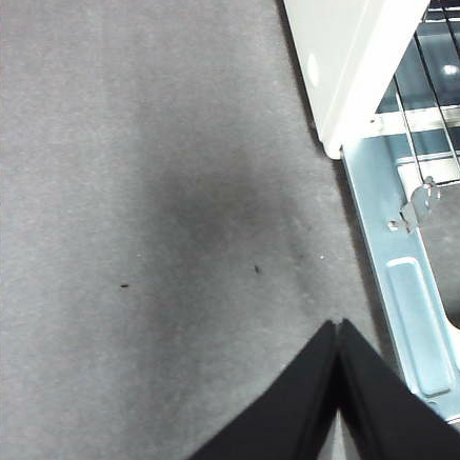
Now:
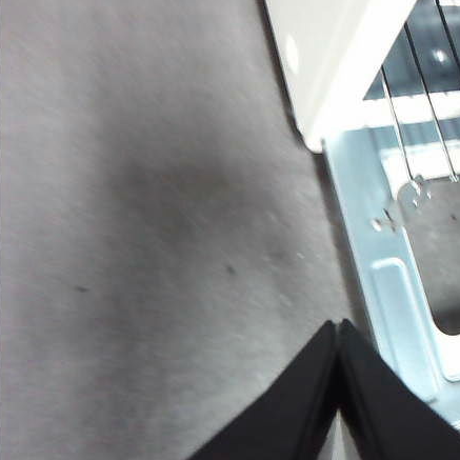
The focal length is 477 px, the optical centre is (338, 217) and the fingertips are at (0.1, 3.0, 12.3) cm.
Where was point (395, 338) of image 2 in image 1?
[411, 332]
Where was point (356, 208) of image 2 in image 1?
[372, 211]
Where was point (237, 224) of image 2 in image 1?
[263, 227]
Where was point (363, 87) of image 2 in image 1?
[376, 97]
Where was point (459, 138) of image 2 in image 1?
out of view
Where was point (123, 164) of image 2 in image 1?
[161, 173]
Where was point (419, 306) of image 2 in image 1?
[433, 303]
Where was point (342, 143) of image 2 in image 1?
[359, 150]
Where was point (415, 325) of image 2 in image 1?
[429, 320]
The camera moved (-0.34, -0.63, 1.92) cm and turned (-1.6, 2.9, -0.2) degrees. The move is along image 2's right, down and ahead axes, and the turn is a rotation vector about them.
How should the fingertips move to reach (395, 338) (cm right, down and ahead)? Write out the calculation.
Same point in image 1: (411, 332)
Lens distortion: small
With the camera's turn undone = (411, 332) rotated by (1.6, -2.9, 0.2) degrees = (386, 318)
Disparity in y = 318 - 338 = -20 px
Pixels from centre = 318 - 217 = 101 px
Depth = (focal length * move down - pixels from centre * move ahead) / disparity = (477 * (-0.63) - 101 * 1.92) / (-20) = (-300.51 - 193.92) / (-20) = -494.43 / (-20) = 24.7 cm
Right of the camera = (x - centre x) * depth / focal length = (395 - 338) * 24.7 / 477 = 3.0 cm
Down from the camera = (y - centre y) * depth / focal length = (338 - 217) * 24.7 / 477 = 6.3 cm
From the fingertips = (right, down, depth) - fingertips = (3.0, 6.3, 24.7) - (0.1, 3.0, 12.3) = (2.9, 3.3, 12.4) cm
Between the fingers? no
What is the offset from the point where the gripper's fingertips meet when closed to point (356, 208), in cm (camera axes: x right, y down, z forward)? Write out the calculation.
Same point in image 1: (372, 211)
Lens distortion: small
With the camera's turn undone = (372, 211) rotated by (1.6, -2.9, 0.2) degrees = (348, 198)
Disparity in y = 198 - 208 = -10 px
Pixels from centre = 198 - 217 = -19 px
Depth = (focal length * move down - pixels from centre * move ahead) / disparity = (477 * (-0.63) - (-19) * 1.92) / (-10) = (-300.51 - (-36.48)) / (-10) = -264.03 / (-10) = 26.4 cm
Right of the camera = (x - centre x) * depth / focal length = (356 - 338) * 26.4 / 477 = 1.0 cm
Down from the camera = (y - centre y) * depth / focal length = (208 - 217) * 26.4 / 477 = -0.5 cm
From the fingertips = (right, down, depth) - fingertips = (1.0, -0.5, 26.4) - (0.1, 3.0, 12.3) = (0.9, -3.5, 14.1) cm
Between the fingers? no
